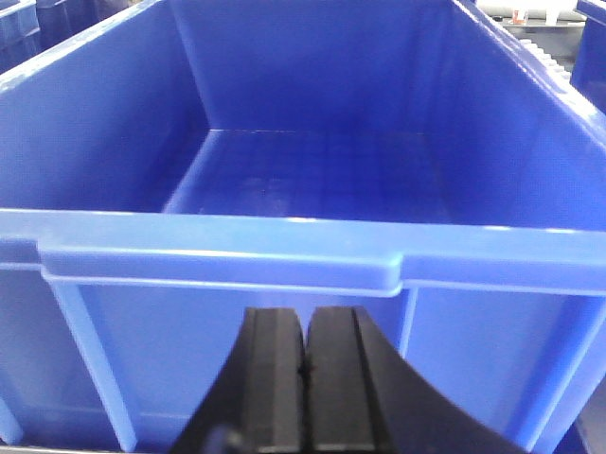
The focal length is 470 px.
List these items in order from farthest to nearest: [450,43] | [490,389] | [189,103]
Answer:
[189,103] > [450,43] > [490,389]

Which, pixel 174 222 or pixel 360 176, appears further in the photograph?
pixel 360 176

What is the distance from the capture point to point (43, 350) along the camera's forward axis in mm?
219

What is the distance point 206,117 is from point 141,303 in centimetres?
47.5

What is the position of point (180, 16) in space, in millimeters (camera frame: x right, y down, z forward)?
(-145, -233, 560)

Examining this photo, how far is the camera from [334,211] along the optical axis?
47.0 cm

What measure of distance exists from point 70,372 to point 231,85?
446mm

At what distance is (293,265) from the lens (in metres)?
0.15

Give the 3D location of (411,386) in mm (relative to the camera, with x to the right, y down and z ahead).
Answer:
(18, 29, 79)

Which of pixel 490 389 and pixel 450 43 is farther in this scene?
pixel 450 43

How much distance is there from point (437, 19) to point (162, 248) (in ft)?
1.61

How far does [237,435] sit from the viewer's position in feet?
0.23

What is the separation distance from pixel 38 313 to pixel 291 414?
171mm

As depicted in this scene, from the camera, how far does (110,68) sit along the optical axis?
1.352 feet

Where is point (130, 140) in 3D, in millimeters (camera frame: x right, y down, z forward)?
(-164, -68, 448)

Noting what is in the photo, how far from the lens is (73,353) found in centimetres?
21.7

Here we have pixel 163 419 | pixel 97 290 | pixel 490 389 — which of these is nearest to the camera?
pixel 97 290

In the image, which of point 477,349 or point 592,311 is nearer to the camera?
point 592,311

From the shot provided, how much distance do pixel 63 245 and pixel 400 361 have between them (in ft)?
0.41

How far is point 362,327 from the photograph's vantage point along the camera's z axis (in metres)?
0.10

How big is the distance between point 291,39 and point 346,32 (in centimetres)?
6.6

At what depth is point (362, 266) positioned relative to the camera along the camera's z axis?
5.98 inches

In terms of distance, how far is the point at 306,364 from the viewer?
89 millimetres
